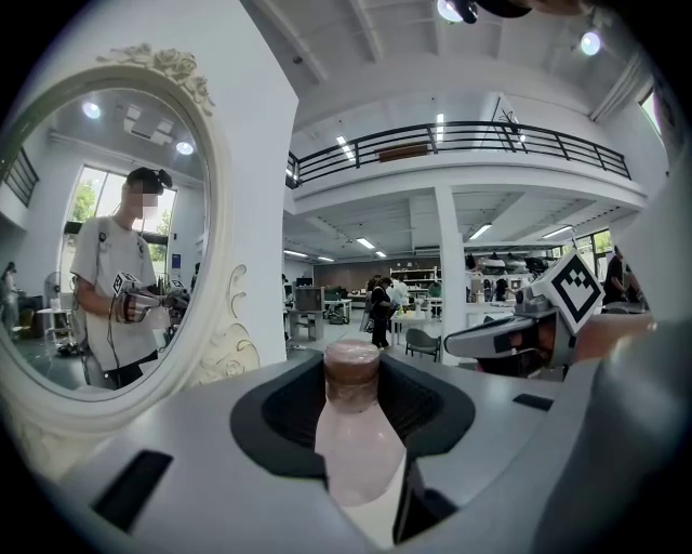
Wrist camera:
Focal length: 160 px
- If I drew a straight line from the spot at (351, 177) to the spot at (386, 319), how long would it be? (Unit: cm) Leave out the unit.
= 234.2
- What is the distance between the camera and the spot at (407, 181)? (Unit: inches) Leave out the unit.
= 75.6
